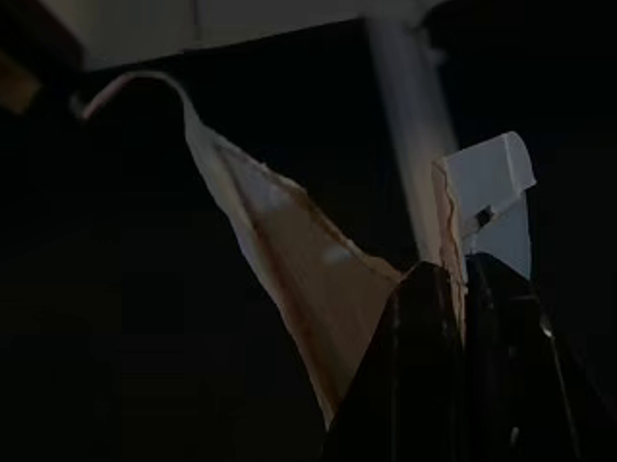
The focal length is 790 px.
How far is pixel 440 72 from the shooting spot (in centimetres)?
78.0

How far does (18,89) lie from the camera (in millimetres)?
828

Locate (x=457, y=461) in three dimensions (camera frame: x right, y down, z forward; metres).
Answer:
(0.014, 0.021, 0.073)

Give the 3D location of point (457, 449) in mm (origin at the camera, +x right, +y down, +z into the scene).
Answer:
(14, 20, 74)

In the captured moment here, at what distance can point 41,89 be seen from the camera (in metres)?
0.83

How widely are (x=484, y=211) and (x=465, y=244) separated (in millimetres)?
11

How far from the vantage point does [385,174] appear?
76.2 cm

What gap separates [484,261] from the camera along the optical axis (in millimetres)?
107

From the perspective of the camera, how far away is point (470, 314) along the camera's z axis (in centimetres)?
9.3

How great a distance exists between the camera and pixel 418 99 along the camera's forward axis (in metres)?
0.78

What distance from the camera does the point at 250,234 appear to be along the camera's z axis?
0.514ft

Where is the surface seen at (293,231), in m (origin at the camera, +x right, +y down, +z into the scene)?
(-0.003, 0.000, 0.151)

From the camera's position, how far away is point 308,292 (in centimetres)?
14.2
